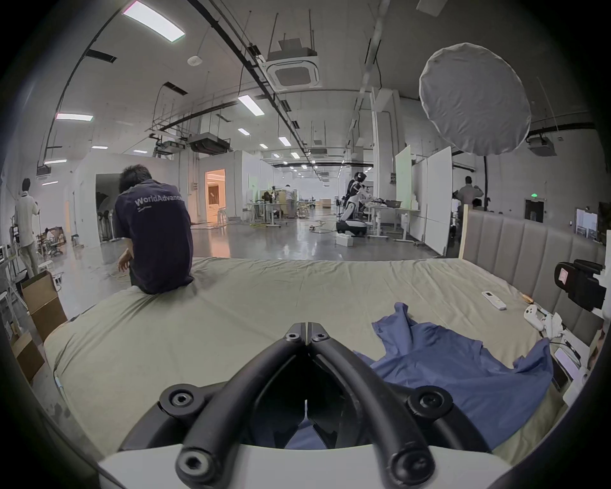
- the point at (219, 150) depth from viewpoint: 6142 mm.
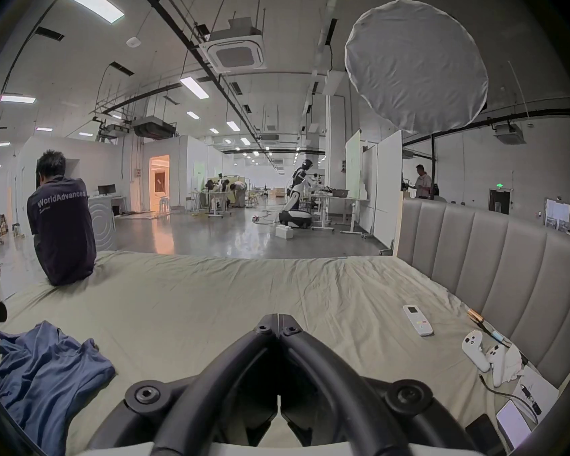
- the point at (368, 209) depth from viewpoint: 3262 mm.
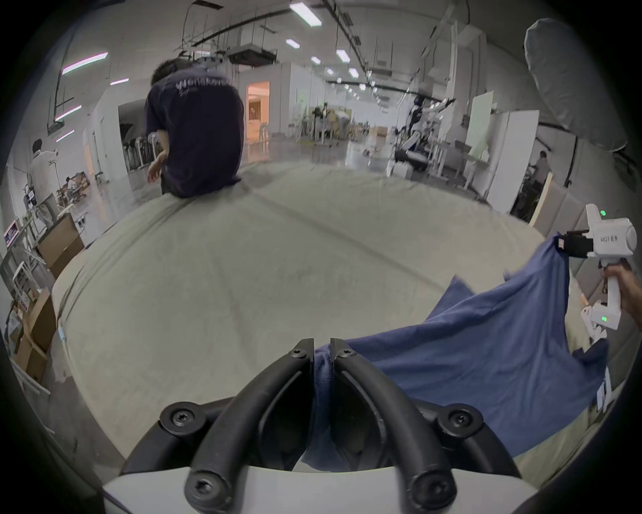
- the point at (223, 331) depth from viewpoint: 215 mm.
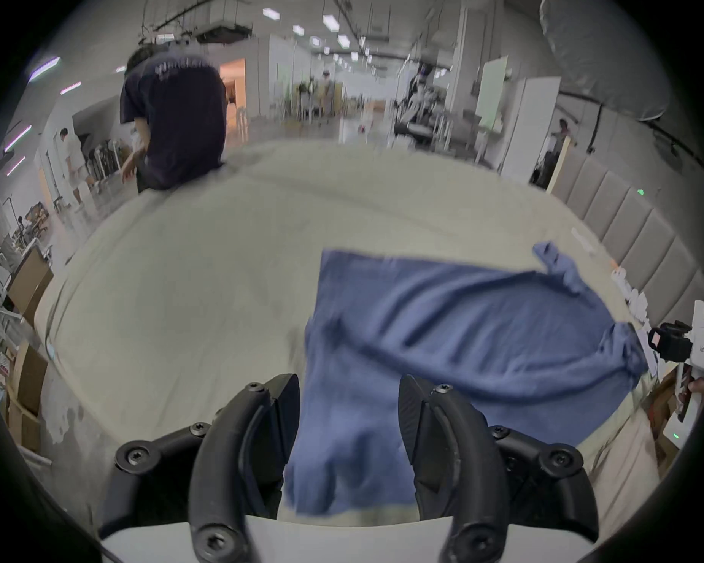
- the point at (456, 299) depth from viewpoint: 263 mm.
